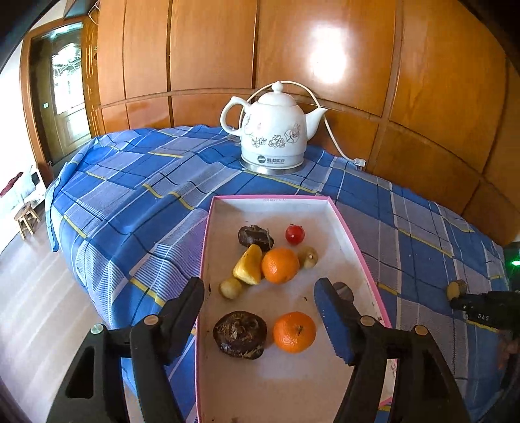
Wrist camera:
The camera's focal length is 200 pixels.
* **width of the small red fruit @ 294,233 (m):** 0.027
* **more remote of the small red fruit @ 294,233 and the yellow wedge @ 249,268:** small red fruit
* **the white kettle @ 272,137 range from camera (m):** 0.361
